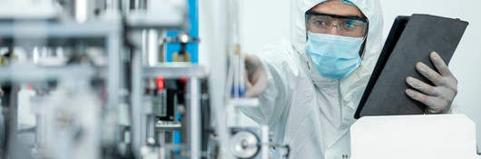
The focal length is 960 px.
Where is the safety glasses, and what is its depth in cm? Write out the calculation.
Pixel: (338, 22)
Opposite edges: (306, 20), (367, 28)
Size in the image = sqrt((367 - 306)**2 + (28 - 20)**2) = 62 px
True size ~ 14.0 cm
Depth = focal length * true size / size in the image = 960 * 14.0 / 62 = 216.8 cm
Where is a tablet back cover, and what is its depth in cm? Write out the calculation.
Pixel: (405, 64)
Opposite edges: (358, 117), (446, 18)
Size in the image = sqrt((446 - 358)**2 + (117 - 18)**2) = 132 px
True size ~ 27.7 cm
Depth = focal length * true size / size in the image = 960 * 27.7 / 132 = 201.5 cm
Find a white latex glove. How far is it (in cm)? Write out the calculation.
Pixel: (436, 92)
Opposite edges: (431, 53), (436, 113)
Size in the image = sqrt((436 - 431)**2 + (113 - 53)**2) = 60 px
True size ~ 13.1 cm
Depth = focal length * true size / size in the image = 960 * 13.1 / 60 = 209.6 cm
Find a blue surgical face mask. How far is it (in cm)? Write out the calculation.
Pixel: (334, 54)
Opposite edges: (306, 46), (360, 61)
Size in the image = sqrt((360 - 306)**2 + (61 - 46)**2) = 56 px
True size ~ 12.8 cm
Depth = focal length * true size / size in the image = 960 * 12.8 / 56 = 219.4 cm
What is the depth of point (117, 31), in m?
1.462
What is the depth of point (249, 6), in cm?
254.3
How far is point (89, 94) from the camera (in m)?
1.498
